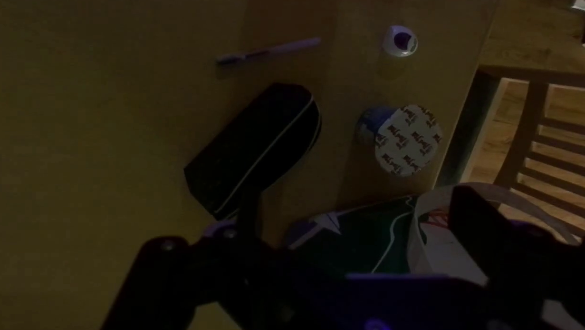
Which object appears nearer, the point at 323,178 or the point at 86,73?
the point at 86,73

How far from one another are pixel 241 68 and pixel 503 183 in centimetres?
84.4

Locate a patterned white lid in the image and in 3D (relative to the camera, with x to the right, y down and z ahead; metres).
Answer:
(408,140), at (0.153, -0.032, 0.459)

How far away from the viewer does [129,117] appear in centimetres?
43.9

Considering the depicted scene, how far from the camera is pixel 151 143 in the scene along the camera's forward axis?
17.92 inches

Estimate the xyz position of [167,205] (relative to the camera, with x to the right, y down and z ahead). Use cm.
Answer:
(-17.5, 5.7, 48.7)

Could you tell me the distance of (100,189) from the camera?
457mm

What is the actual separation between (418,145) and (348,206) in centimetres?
16.0

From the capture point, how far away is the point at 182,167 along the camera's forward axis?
1.562 feet

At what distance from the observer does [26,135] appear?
416 millimetres

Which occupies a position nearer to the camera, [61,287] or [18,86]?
[18,86]

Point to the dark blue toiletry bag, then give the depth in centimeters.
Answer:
[253, 145], 38.7 centimeters

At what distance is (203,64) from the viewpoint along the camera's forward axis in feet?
1.45

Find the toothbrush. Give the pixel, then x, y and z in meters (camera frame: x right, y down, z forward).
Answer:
(269, 51), at (-0.031, -0.149, 0.459)

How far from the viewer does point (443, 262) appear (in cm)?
44.1

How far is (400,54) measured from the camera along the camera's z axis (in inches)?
19.34

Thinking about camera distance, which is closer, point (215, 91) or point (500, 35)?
point (215, 91)

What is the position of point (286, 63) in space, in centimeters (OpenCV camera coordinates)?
(-0.8, -13.7, 47.0)

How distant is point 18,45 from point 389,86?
46.7 centimetres

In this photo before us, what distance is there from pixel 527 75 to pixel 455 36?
536 mm
